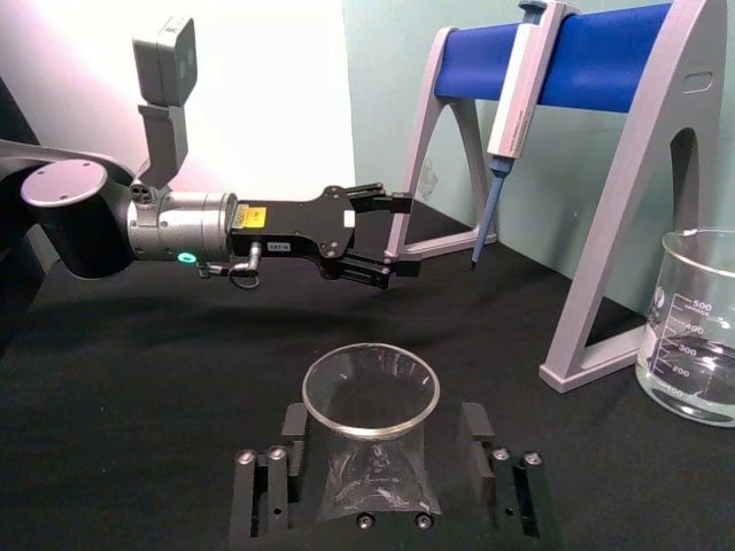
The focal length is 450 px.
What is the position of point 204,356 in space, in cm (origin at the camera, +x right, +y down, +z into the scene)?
(-15.0, 7.6, 42.5)

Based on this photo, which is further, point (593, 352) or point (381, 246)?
point (381, 246)

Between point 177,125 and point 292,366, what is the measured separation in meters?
0.22

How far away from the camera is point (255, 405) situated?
1.177 feet

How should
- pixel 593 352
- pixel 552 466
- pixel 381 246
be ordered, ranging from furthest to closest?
pixel 381 246
pixel 593 352
pixel 552 466

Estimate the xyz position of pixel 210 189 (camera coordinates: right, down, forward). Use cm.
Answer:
(-35.5, -19.8, 104.1)

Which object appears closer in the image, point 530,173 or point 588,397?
point 588,397

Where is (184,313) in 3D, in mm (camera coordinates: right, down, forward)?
(-200, 43, 501)

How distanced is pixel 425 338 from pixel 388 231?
0.991 ft

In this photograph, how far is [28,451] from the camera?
32.8 centimetres

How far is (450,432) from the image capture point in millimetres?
325

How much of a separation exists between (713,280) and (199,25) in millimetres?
964

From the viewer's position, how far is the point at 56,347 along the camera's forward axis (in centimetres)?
45.3

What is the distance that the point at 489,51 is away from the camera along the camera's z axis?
0.43m

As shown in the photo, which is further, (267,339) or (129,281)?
(129,281)

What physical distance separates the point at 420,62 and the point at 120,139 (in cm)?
63.8

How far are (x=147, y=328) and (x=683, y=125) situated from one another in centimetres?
50.0

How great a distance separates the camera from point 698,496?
268 millimetres

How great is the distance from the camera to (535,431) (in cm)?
32.1

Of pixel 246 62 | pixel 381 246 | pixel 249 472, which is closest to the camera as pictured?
pixel 249 472

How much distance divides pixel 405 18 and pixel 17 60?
71.3 centimetres

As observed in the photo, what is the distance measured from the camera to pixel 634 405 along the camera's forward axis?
0.34 metres

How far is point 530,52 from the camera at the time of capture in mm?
354
